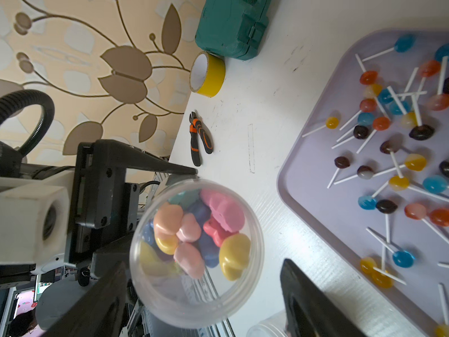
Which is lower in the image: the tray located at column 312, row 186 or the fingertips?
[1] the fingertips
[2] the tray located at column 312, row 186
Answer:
[1] the fingertips
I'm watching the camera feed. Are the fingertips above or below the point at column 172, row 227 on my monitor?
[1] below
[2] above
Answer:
[1] below
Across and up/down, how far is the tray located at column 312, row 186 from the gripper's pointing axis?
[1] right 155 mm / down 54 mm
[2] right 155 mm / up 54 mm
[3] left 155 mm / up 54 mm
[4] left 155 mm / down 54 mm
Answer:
[1] right 155 mm / down 54 mm
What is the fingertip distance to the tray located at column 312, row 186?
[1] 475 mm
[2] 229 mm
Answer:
[2] 229 mm
